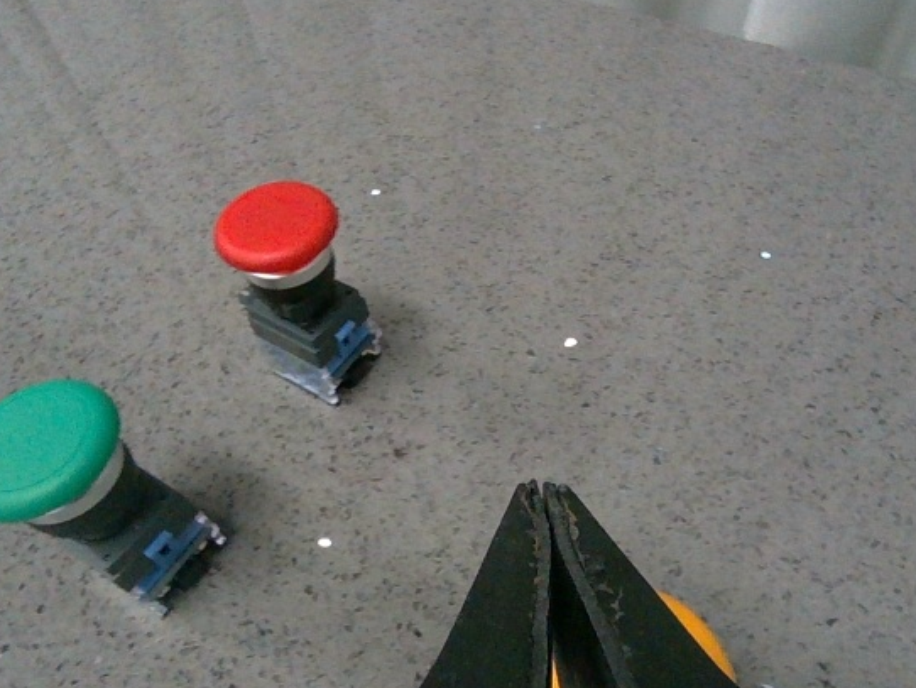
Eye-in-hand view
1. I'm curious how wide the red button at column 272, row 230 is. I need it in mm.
37 mm
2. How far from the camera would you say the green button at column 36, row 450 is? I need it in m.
0.16 m
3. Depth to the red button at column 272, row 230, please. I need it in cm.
20 cm
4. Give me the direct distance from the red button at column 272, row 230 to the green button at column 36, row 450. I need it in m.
0.09 m
